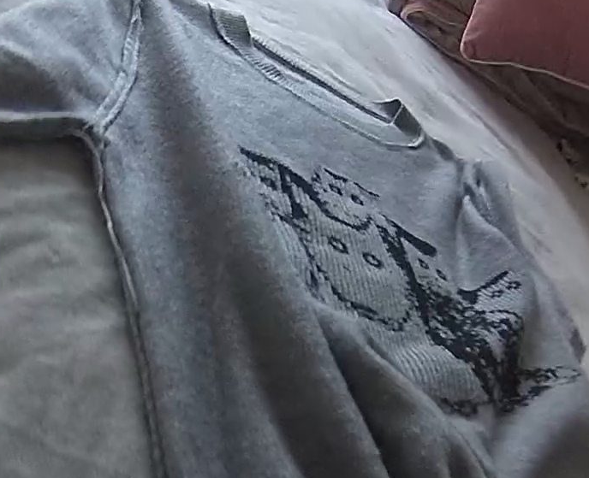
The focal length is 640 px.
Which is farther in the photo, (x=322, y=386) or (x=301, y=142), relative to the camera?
(x=301, y=142)

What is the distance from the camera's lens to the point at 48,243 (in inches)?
8.22

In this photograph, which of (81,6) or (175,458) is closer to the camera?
(175,458)

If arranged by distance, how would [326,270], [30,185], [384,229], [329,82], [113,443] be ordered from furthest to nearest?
[329,82] → [384,229] → [326,270] → [30,185] → [113,443]

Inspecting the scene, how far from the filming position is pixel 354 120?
0.468 metres

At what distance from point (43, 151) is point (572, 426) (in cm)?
29.6

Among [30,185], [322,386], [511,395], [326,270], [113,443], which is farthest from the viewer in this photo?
[511,395]

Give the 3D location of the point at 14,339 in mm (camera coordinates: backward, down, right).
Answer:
(-174, 28, -82)

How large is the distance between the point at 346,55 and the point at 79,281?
47.3cm

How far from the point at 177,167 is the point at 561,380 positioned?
0.252 metres

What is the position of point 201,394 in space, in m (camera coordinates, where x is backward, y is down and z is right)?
(-0.193, 0.048, -0.029)

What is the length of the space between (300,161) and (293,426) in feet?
0.673

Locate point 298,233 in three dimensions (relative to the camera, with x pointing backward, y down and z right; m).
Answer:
(-0.306, -0.003, 0.002)

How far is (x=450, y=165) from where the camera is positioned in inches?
21.21

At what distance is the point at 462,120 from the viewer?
708mm

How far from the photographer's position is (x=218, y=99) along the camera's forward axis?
14.31 inches

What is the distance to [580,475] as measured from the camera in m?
0.312

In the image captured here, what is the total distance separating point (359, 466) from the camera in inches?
6.99

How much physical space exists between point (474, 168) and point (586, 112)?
0.687 metres

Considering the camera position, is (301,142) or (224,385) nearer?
(224,385)

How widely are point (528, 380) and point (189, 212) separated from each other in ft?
0.724

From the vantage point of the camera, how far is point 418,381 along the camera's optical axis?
10.76 inches

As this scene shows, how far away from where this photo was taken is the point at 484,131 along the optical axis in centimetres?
74.5
